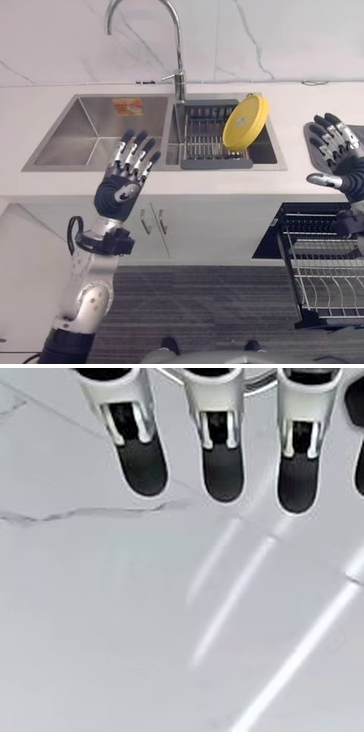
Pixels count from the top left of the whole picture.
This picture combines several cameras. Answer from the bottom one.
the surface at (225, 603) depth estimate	865 millimetres
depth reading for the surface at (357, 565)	823 millimetres
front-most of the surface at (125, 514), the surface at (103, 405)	the surface at (103, 405)
